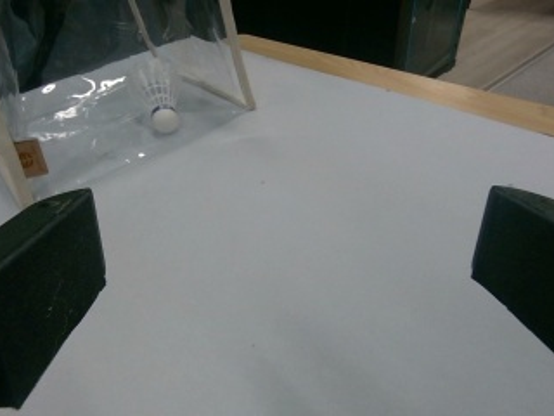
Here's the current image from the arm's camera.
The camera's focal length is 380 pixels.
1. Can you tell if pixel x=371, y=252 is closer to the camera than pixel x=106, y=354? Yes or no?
no
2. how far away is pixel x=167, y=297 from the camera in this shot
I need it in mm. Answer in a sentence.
It's roughly 232 mm from the lens.
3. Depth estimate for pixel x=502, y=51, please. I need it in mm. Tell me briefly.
2171 mm.
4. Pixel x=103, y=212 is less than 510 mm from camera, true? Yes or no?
yes
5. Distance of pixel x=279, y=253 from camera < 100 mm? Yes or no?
no
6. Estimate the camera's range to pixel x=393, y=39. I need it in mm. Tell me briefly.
Maybe 1529 mm.
